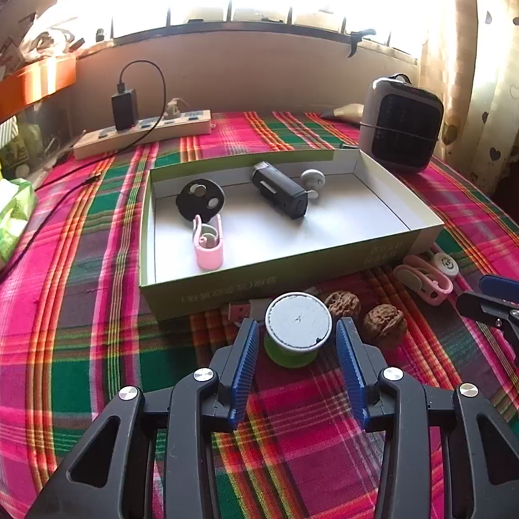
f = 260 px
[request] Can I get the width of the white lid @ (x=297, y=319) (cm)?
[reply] 3.4
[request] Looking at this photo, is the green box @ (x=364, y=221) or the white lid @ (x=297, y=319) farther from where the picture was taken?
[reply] green box
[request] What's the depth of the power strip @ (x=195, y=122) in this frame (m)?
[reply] 0.349
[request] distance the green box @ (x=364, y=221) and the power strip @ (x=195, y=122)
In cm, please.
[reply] 30.9
